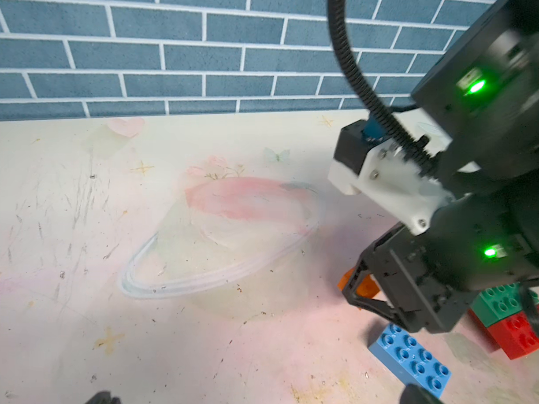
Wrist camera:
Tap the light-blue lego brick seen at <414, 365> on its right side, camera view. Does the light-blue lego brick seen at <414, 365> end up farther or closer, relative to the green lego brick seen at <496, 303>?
farther
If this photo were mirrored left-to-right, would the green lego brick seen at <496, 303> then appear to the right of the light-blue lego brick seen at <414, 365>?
no
